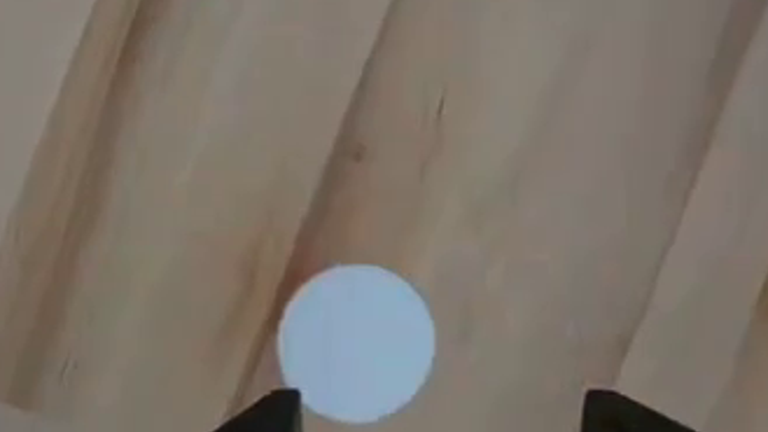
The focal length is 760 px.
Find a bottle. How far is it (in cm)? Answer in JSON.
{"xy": [358, 342], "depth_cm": 21.2}
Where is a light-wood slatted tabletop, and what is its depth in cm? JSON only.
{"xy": [5, 150], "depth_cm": 25.2}
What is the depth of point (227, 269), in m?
0.269
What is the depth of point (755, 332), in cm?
31.2
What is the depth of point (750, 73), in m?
0.301
